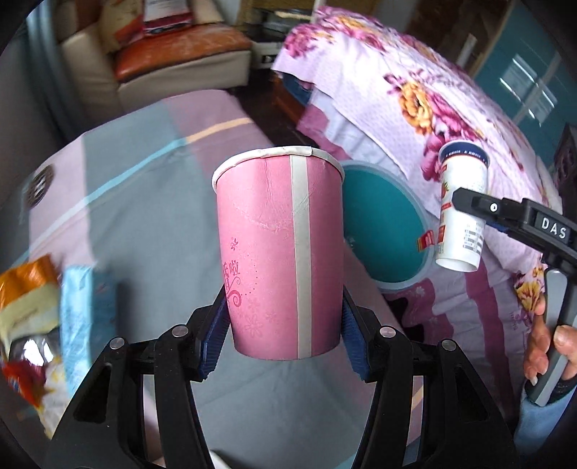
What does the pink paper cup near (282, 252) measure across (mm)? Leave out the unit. 55
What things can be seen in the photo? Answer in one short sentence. There is a pink cylindrical container, a white can with a blue top, a round teal container, a table with some packets, a bed with floral bedding, a sofa, two black grippers and a person's hand.
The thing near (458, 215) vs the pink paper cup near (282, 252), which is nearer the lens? pink paper cup
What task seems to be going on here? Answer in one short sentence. Two grippers seem to be picking up and moving containers, perhaps to tidy up.
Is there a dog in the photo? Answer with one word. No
